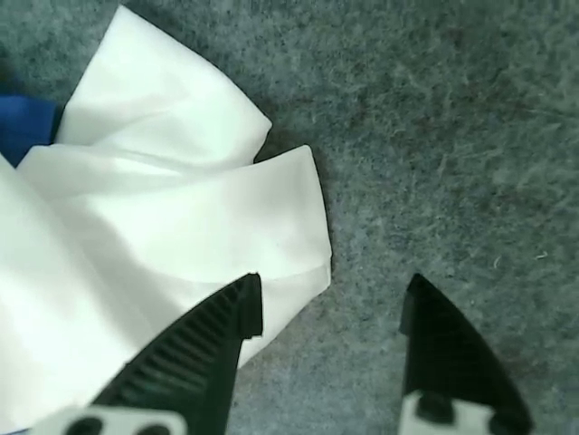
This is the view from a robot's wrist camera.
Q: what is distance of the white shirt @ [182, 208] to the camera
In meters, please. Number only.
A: 0.14
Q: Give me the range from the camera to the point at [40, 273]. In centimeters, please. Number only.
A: 12
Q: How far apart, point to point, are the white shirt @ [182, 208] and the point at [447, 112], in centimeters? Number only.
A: 10
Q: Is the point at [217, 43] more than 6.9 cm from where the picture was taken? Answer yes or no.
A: yes
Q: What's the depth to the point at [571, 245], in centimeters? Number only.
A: 17
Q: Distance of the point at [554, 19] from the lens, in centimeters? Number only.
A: 14
